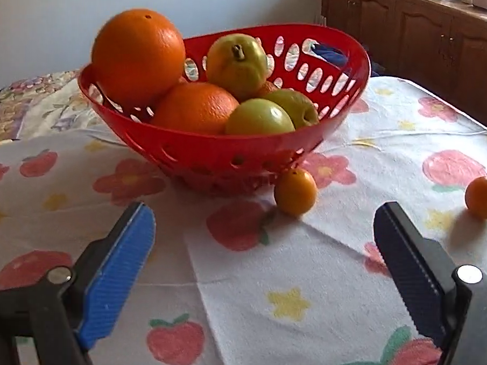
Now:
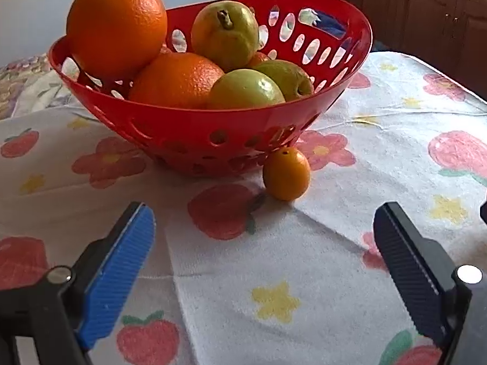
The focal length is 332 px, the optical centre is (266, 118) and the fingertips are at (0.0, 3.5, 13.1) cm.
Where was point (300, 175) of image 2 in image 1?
[307, 192]
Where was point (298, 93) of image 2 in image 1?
[305, 120]
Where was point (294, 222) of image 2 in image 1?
[303, 234]
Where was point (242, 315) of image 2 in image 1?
[260, 315]
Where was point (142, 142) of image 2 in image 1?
[167, 165]
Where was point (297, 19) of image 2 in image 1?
[300, 49]
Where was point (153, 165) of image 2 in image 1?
[172, 185]
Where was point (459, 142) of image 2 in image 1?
[451, 160]
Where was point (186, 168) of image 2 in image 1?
[205, 187]
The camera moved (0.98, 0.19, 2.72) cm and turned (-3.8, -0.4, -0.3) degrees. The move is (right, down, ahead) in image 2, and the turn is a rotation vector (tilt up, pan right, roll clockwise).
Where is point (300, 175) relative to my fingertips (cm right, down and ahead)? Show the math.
In image 1: (307, 192)
Lens distortion: small
Corrected for the turn = (307, 192) rotated by (3.8, 0.4, 0.3) degrees = (309, 169)
Disparity in x = 309 - 300 = 9 px, too small to triangulate
Depth by eye ~ 21.2 cm
Right of the camera = (x - centre x) * depth / focal length = (300 - 266) * 21.2 / 332 = 2.2 cm
Down from the camera = (y - centre y) * depth / focal length = (175 - 118) * 21.2 / 332 = 3.6 cm
From the fingertips = (right, down, depth) - fingertips = (2.2, 3.6, 21.2) - (0.0, 3.5, 13.1) = (2.2, 0.1, 8.1) cm
Would closing now pinch that exact spot? no
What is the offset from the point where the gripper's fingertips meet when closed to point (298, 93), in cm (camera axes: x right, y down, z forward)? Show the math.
In image 1: (305, 120)
Lens distortion: small
Corrected for the turn = (305, 120) rotated by (3.8, 0.4, 0.3) degrees = (307, 98)
Disparity in x = 307 - 298 = 9 px, too small to triangulate
Depth by eye ~ 24.6 cm
Right of the camera = (x - centre x) * depth / focal length = (298 - 266) * 24.6 / 332 = 2.4 cm
Down from the camera = (y - centre y) * depth / focal length = (93 - 118) * 24.6 / 332 = -1.9 cm
From the fingertips = (right, down, depth) - fingertips = (2.4, -1.9, 24.6) - (0.0, 3.5, 13.1) = (2.4, -5.4, 11.5) cm
Would closing now pinch that exact spot? no
